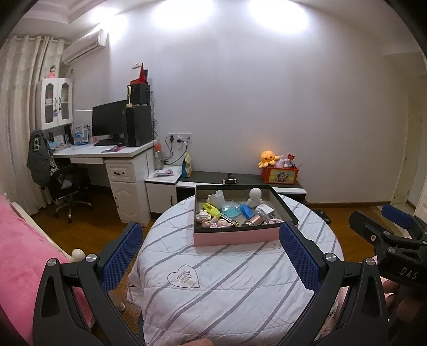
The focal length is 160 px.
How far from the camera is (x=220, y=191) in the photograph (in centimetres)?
54.1

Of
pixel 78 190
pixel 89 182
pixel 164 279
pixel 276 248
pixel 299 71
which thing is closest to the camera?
pixel 164 279

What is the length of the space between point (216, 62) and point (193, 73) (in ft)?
0.787

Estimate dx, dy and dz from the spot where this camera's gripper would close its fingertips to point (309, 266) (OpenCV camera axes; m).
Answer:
(0.051, 0.012, -0.068)

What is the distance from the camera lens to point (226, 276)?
296 mm

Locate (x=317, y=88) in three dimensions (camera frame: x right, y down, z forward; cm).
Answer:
(111.5, -89.3, 124.8)

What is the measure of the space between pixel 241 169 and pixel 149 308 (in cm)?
152.8

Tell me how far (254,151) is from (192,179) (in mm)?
672

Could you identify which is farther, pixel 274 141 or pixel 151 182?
pixel 274 141

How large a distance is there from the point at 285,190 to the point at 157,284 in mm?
1306

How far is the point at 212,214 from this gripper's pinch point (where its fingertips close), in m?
0.342

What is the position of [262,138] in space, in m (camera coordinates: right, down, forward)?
(0.515, -0.354, 1.523)

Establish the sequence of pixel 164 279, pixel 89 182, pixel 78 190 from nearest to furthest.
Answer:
pixel 164 279 → pixel 78 190 → pixel 89 182

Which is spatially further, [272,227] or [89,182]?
[89,182]

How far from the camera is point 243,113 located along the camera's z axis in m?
1.460

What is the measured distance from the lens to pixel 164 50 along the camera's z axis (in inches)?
50.68

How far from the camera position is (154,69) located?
1.372 metres

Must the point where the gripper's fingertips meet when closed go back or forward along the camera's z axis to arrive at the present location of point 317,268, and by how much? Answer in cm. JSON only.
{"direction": "back", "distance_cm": 7.4}

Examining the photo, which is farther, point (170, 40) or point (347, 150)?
point (347, 150)

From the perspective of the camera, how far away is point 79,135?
1.671 metres

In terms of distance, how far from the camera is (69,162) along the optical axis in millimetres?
1317

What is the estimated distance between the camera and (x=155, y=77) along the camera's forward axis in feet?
4.613

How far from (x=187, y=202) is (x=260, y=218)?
10.53 inches

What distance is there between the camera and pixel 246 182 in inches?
57.84

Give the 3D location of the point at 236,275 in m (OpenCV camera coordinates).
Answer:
(0.058, 0.211, 0.295)

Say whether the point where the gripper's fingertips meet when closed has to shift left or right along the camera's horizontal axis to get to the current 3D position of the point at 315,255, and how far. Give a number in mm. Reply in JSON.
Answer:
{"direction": "right", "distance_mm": 55}

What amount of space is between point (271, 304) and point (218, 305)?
0.100m
